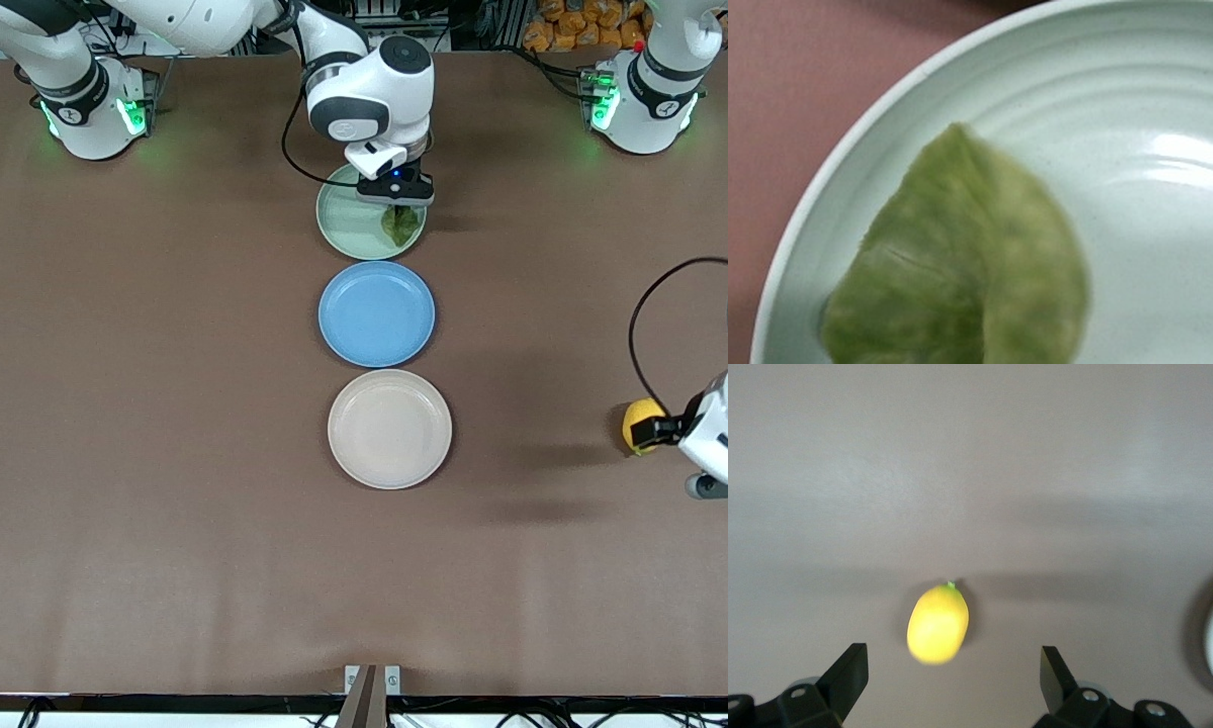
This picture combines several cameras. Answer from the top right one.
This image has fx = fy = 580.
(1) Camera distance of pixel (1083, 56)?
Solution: 14.0 centimeters.
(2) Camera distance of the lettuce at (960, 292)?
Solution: 14.5 centimeters.
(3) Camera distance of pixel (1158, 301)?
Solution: 14.6 centimeters.
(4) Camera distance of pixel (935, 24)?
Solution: 15.7 centimeters.
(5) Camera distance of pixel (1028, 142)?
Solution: 14.7 centimeters.
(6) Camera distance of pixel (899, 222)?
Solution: 14.8 centimeters.
